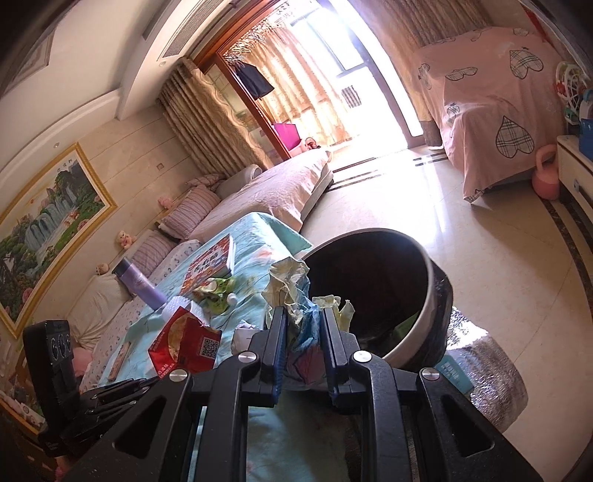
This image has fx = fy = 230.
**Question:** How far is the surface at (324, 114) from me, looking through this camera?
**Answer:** about 301.8 centimetres

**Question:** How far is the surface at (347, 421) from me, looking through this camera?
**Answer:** about 18.4 centimetres

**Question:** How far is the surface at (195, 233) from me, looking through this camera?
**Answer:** about 196.8 centimetres

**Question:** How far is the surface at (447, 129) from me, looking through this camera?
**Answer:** about 90.2 centimetres

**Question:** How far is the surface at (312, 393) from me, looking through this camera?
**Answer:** about 19.6 centimetres

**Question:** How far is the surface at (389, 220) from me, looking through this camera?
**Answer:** about 118.0 centimetres

